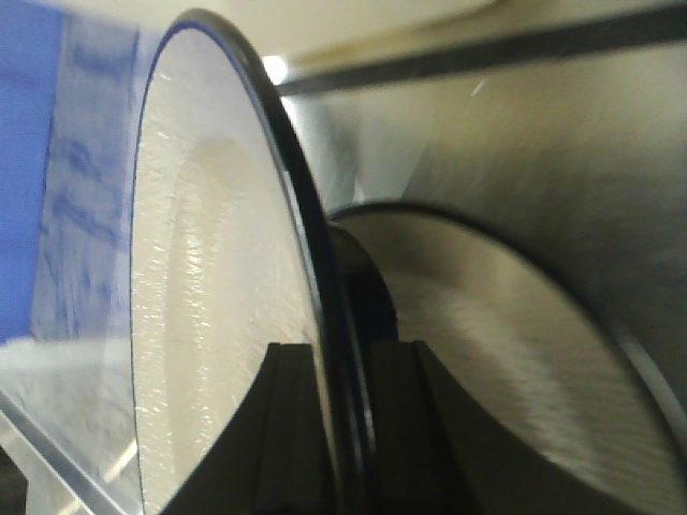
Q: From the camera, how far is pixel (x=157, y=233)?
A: The camera is 0.229 meters from pixel (x=157, y=233).
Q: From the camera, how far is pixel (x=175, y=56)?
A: The camera is 0.167 meters from pixel (x=175, y=56).
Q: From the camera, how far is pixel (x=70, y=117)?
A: The camera is 0.598 meters from pixel (x=70, y=117).
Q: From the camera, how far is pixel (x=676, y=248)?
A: The camera is 0.179 meters from pixel (x=676, y=248).
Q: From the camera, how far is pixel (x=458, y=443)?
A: The camera is 0.076 meters from pixel (x=458, y=443).
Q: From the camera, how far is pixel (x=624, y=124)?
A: The camera is 0.193 meters from pixel (x=624, y=124).
